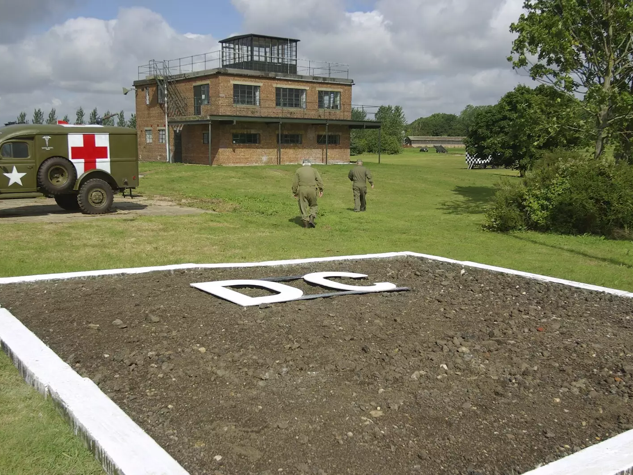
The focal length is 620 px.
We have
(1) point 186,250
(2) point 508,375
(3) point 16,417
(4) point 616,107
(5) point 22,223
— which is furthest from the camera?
(4) point 616,107

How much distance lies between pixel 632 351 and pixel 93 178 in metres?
13.9

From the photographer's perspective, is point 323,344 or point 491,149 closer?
point 323,344

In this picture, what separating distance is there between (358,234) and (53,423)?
10732 mm

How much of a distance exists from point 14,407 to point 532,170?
1422 centimetres

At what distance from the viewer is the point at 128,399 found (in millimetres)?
4282

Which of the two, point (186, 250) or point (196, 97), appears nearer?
point (186, 250)

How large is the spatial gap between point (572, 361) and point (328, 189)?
2289 centimetres

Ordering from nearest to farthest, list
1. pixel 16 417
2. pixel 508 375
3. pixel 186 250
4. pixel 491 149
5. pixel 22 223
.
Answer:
pixel 16 417, pixel 508 375, pixel 186 250, pixel 22 223, pixel 491 149

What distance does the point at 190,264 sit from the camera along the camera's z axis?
9090 mm

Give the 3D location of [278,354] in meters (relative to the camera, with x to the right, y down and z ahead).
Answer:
(-0.33, 1.00, 5.26)

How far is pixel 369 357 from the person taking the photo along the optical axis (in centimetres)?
526

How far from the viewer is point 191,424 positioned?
155 inches

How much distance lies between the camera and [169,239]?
40.9ft

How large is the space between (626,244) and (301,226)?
23.8ft

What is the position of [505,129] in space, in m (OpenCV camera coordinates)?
(12.03, -6.87, 39.28)

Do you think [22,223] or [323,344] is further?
[22,223]

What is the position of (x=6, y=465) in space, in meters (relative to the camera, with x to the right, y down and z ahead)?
(-1.73, 1.27, 3.40)

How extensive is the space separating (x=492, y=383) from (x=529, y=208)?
433 inches

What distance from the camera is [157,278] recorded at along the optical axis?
8173mm

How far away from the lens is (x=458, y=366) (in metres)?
5.12

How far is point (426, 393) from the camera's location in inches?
179

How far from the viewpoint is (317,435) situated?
3.85m
